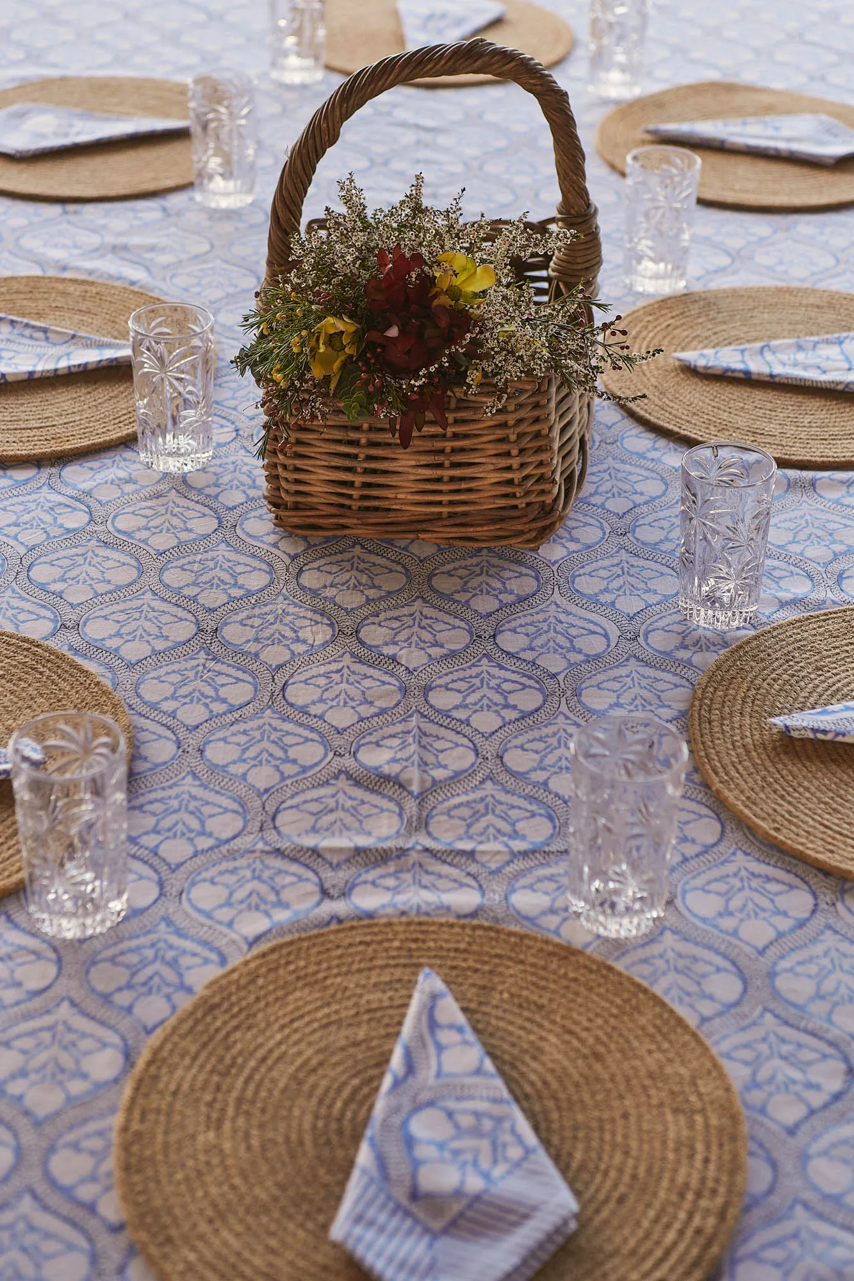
**From this photo, how wide is the wicker basket seen at (476, 447)?
[A] 0.4 m
[B] 0.2 m
[C] 0.3 m**
[C] 0.3 m

**To pick up the woven basket handle, how wide is it across?
[A] 0.3 m
[B] 0.7 m
[C] 0.2 m
[D] 0.5 m**
[C] 0.2 m

**Would the flower arrangement in basket seen at (427, 343) make it through a 0.24 m-wide passage?
[A] No
[B] Yes**
[A] No

**Before I pick it up, is the cut crystal drinking glass seen at (71, 820) wider than 0.1 m?
[A] No
[B] Yes**
[A] No

